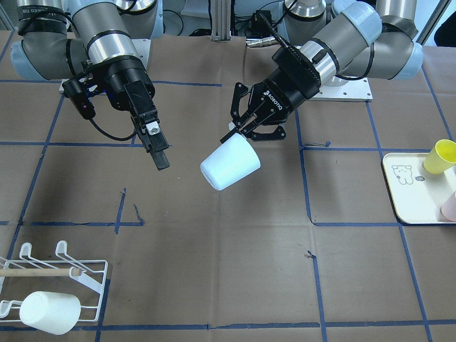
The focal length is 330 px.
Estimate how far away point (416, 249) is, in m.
0.844
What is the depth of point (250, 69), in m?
1.132
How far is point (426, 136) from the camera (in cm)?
103.0
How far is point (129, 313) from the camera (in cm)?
74.0
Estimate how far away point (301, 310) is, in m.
0.761
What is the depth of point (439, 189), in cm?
93.9
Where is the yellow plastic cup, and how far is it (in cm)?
(447, 154), 93.8 cm
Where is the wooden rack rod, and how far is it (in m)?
(71, 271), 0.607 m
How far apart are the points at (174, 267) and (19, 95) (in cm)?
74.8
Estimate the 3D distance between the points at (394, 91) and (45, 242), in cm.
112.4
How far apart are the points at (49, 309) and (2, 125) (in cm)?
65.9
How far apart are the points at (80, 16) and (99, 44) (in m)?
0.066
